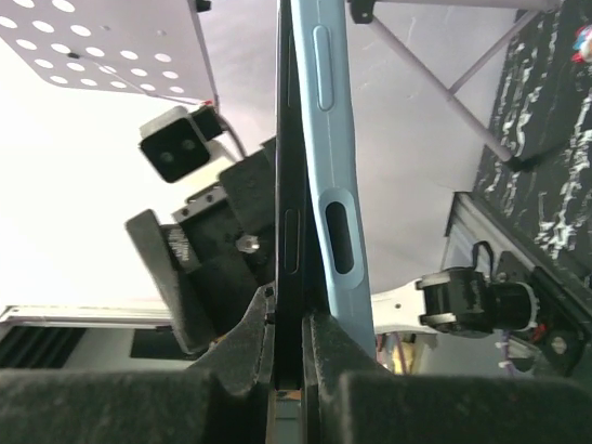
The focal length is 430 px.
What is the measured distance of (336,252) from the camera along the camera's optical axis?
0.10 metres

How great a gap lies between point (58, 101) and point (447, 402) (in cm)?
83.5

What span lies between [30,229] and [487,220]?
2.804ft

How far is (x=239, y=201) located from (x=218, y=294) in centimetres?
6.5

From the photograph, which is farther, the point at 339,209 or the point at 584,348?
the point at 584,348

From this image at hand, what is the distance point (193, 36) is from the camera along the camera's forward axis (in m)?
0.50

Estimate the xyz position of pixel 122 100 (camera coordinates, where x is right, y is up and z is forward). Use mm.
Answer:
(-293, 206, 723)

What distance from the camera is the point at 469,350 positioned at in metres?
0.74

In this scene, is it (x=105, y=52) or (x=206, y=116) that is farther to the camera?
(x=105, y=52)

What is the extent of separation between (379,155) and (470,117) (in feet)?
0.77

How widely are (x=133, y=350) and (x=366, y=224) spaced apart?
0.64m

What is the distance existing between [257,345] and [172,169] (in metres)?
0.25

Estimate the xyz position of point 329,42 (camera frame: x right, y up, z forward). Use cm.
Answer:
(0.8, 4.1, 9.8)

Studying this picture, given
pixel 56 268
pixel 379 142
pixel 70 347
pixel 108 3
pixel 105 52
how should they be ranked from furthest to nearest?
pixel 70 347
pixel 56 268
pixel 379 142
pixel 105 52
pixel 108 3

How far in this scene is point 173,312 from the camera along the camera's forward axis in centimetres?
22.4

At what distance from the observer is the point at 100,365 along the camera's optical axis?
344.2 cm

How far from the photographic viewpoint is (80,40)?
1.718ft

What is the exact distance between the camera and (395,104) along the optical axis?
0.74 metres

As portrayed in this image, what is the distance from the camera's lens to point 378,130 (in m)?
0.76

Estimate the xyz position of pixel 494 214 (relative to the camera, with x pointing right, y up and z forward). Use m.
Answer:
(0.319, 0.011, 0.682)

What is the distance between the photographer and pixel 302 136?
0.11 meters

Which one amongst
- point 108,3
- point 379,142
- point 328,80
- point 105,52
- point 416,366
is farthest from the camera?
point 416,366

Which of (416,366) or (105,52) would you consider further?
(416,366)
